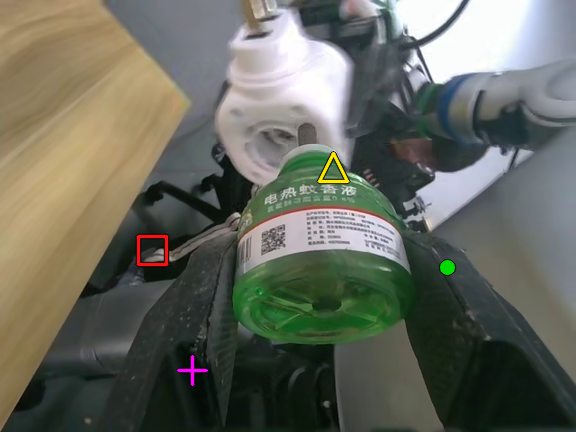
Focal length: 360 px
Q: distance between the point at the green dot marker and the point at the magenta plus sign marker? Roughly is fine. 2 inches
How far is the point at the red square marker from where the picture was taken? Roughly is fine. 36 inches
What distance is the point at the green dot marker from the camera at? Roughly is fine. 3 inches
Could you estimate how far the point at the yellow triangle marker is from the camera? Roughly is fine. 3 inches
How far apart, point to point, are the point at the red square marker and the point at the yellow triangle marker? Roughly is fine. 36 inches
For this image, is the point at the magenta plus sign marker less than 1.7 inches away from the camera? no
